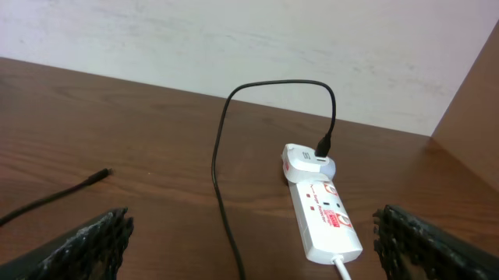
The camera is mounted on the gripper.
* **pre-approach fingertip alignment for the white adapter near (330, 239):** right: 9.2 cm, down: 15.0 cm
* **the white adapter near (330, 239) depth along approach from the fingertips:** 13.9 cm
